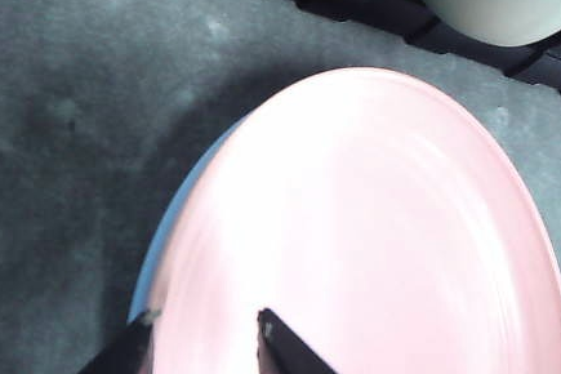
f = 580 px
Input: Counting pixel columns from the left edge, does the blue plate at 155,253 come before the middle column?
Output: Yes
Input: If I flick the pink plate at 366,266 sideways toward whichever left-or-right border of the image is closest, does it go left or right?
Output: Right
